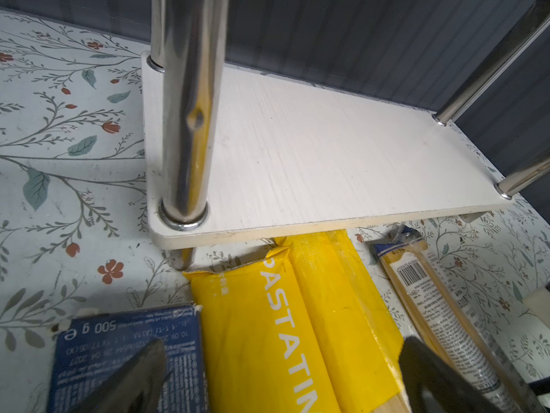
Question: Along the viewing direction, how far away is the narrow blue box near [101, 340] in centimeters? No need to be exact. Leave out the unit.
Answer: 13

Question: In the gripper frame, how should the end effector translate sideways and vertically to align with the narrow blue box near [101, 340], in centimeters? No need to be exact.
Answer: 10 left, 3 down

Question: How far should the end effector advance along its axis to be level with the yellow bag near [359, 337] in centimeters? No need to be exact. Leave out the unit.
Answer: 7

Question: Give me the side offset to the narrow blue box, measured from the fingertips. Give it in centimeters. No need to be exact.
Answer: 10 left

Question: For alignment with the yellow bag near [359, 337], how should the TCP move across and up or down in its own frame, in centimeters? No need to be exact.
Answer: 6 right, 8 down

